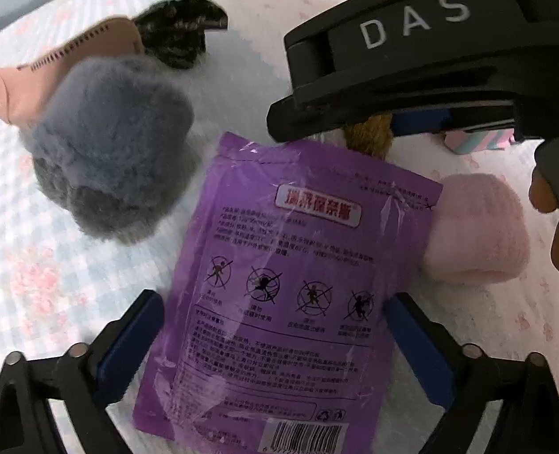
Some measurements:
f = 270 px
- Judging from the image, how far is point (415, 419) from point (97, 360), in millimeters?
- 134 mm
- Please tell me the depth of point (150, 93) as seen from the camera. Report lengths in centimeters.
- 8.0 cm
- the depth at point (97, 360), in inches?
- 2.4 in
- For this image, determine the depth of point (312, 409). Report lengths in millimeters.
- 91 mm
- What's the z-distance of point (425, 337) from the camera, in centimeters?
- 7.7 cm
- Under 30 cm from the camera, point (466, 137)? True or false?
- true
